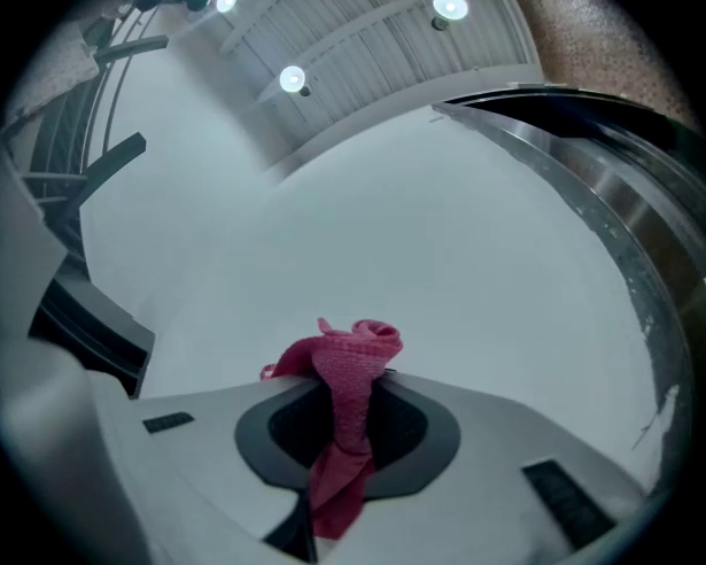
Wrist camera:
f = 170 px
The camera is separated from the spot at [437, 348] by 11.3 centimeters.
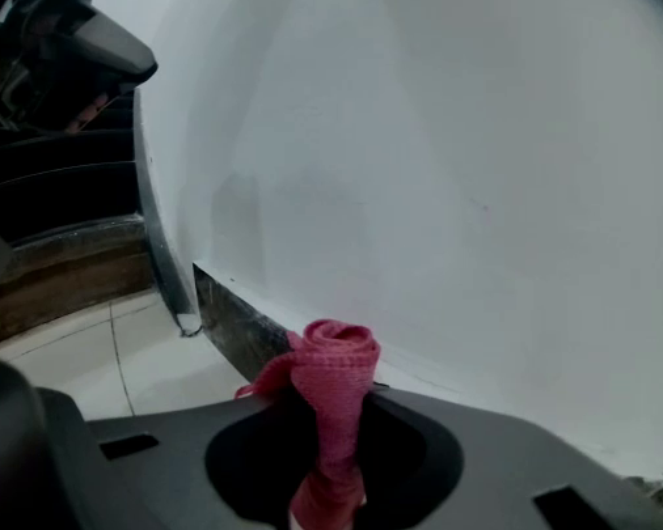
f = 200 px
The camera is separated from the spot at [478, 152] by 7.6 centimeters.
